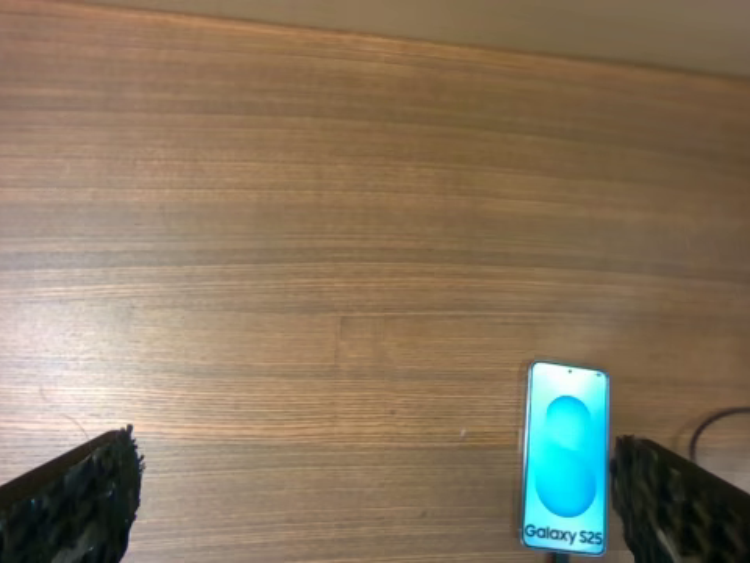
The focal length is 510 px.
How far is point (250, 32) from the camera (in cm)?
48.5
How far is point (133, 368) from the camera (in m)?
0.392
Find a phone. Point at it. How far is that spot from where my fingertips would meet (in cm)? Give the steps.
Where the fingertips would meet: at (380, 462), depth ≈ 9.5 cm
Phone: at (566, 424), depth ≈ 42.3 cm
Ahead = object depth − fingertip depth = 42.3 − 9.5 = 32.8 cm
Right of the fingertips ≈ 15.2 cm
Down from the fingertips ≈ 8.5 cm
Total distance = √(ahead² + right² + down²) = √(32.8² + 15.2² + 8.5²) = 37.1 cm
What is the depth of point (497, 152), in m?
0.489
